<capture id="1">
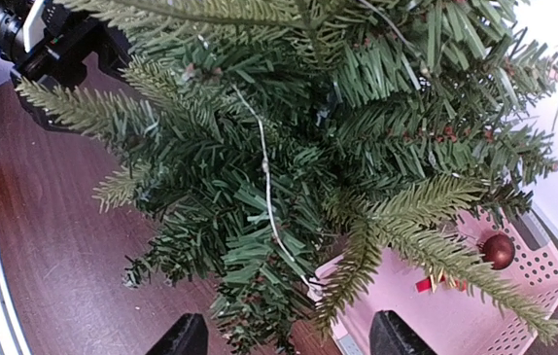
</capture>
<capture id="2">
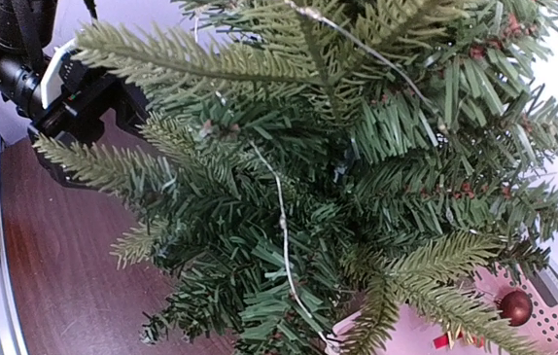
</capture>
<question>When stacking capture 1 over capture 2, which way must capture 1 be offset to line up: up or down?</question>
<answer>Down</answer>
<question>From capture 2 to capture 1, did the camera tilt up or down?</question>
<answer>Down</answer>
